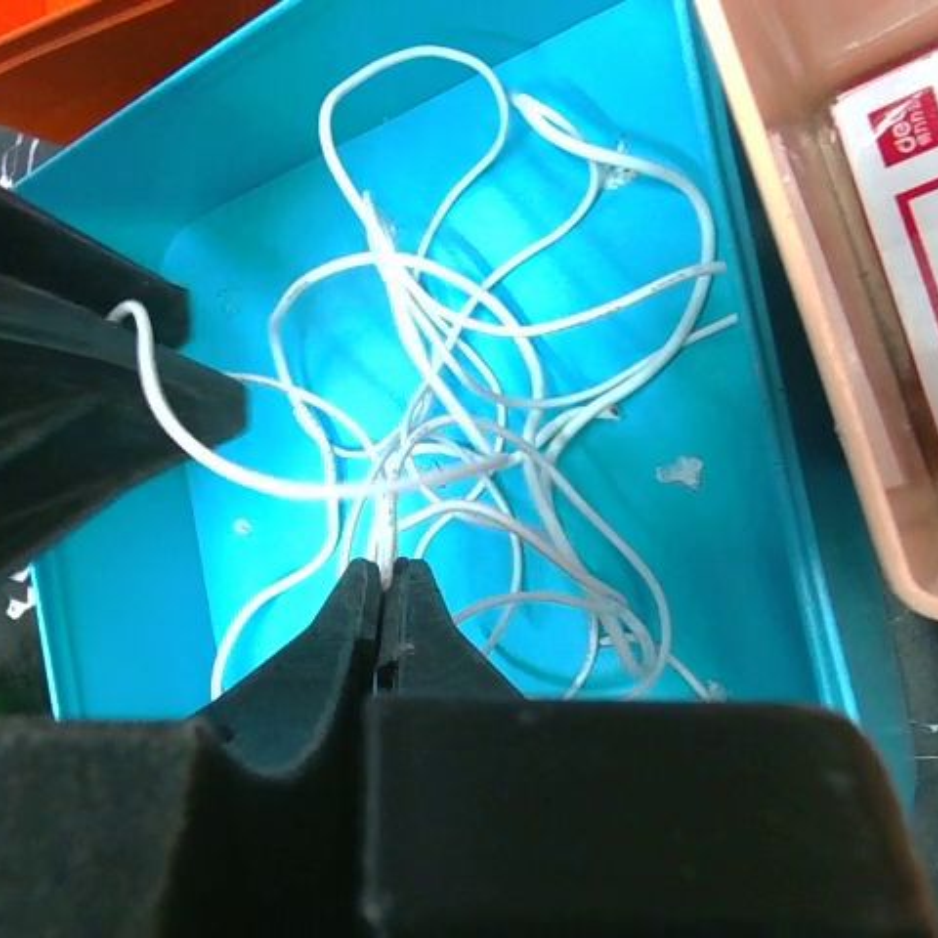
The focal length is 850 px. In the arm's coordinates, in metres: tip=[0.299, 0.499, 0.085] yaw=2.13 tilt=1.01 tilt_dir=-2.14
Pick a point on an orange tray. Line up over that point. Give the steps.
Orange tray: at (36, 67)
Going straight down, the gripper lands at: (529, 552)
Gap right in the image ~ -0.117 m
Gap up in the image ~ 0.125 m
Image right, in the arm's axes = (cos(yaw), sin(yaw)) = (cos(2.13), sin(2.13)) = (-0.531, 0.848)
Image up, in the arm's axes = (-sin(yaw), cos(yaw)) = (-0.848, -0.531)
Move = gap right * image right + gap up * image up = -0.117 * (-0.531, 0.848) + 0.125 * (-0.848, -0.531) = (-0.044, -0.166) m
New position = tip + move = (0.299, 0.499) + (-0.044, -0.166) = (0.255, 0.333) m
Distance to move = sqrt((-0.044)**2 + (-0.166)**2) = 0.172 m
Lined up before moving (within 0.02 m)? 0.172 >= 0.02, so no
